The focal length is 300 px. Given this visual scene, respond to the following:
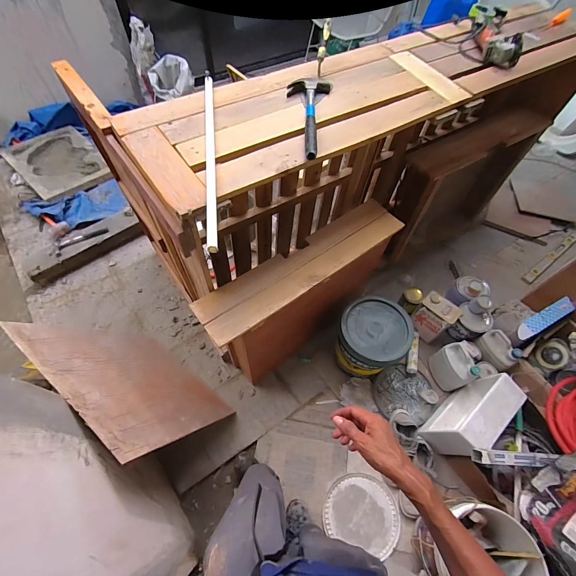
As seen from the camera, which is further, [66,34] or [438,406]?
[66,34]

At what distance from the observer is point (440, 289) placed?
1.67 meters

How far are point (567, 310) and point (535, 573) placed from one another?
1090 mm

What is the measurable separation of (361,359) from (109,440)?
856 millimetres

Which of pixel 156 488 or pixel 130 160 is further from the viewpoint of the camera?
pixel 156 488

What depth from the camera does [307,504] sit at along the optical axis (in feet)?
3.77

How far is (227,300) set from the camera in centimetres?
94.4

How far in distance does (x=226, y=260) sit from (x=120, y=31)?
1834mm

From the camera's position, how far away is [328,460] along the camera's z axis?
121.7 cm

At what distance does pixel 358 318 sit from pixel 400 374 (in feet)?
1.37

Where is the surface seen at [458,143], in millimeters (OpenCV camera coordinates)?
(786, -653, 1447)

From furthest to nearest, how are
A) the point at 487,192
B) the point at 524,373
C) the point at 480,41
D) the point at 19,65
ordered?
1. the point at 19,65
2. the point at 487,192
3. the point at 524,373
4. the point at 480,41

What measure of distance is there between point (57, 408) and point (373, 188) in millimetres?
1676

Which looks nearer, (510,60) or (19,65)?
(510,60)

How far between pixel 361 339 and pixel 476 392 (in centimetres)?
63.5

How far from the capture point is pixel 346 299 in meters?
1.38

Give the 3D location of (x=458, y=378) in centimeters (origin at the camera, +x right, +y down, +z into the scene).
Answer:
(74.6, 40.5, 128.0)

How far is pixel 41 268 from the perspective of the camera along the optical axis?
1576 mm

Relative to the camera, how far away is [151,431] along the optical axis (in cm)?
86.8

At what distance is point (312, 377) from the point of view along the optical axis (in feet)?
4.68

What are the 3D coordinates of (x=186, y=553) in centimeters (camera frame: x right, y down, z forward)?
(-33.2, 87.7, 91.3)

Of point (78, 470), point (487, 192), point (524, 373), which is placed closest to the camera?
point (78, 470)

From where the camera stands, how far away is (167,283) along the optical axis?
5.474ft
